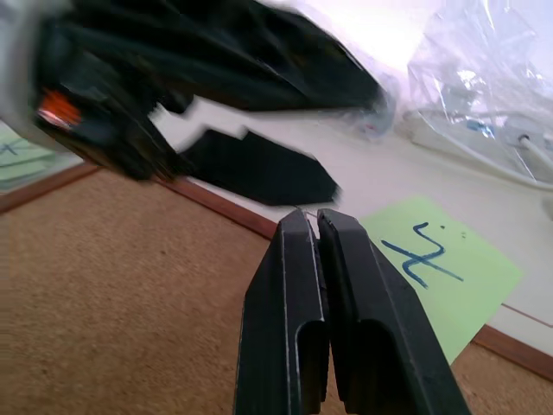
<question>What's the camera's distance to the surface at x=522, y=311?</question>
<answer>Approximately 23.8 cm.</answer>
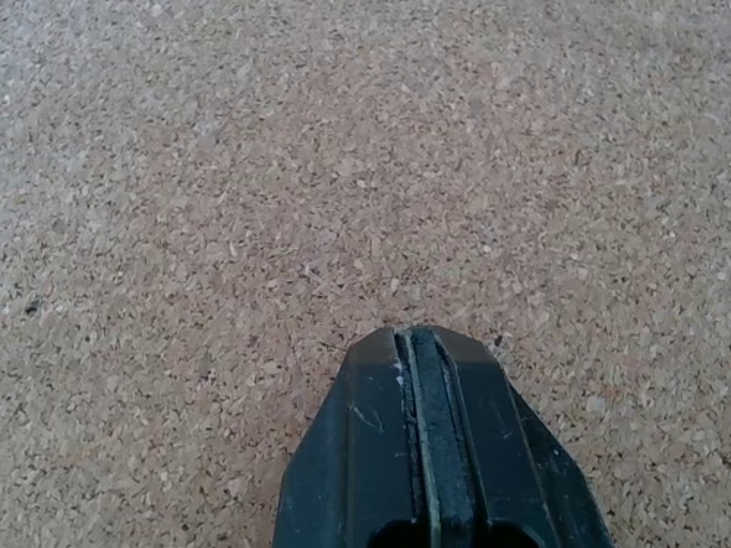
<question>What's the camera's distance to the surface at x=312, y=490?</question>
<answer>Approximately 6.4 cm.</answer>
